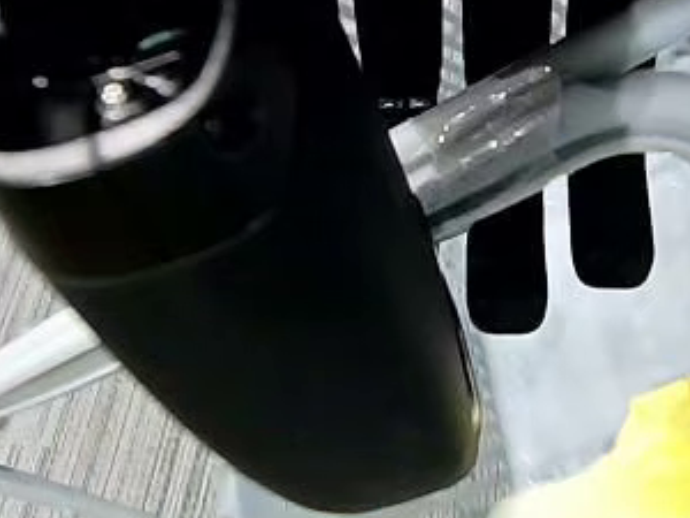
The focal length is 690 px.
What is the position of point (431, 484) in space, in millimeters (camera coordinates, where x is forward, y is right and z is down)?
(90, 11, 28)

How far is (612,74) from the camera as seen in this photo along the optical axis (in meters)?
0.087

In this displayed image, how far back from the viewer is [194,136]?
0.053 m

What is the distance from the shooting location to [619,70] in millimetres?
86

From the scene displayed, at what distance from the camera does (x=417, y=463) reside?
85mm

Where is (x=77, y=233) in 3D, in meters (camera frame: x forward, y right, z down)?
(0.057, -0.020, -0.002)

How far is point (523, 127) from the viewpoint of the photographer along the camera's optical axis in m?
0.089

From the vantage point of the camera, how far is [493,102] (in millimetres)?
90

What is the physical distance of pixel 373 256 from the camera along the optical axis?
2.58 inches

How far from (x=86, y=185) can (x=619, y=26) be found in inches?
2.57

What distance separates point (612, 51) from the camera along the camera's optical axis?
8.4 cm

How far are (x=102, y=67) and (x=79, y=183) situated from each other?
1.1 centimetres

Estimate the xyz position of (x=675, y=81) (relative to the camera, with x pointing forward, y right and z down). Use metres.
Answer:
(0.089, 0.045, -0.024)

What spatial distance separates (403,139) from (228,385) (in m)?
0.042

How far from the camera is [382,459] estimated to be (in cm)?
8.2
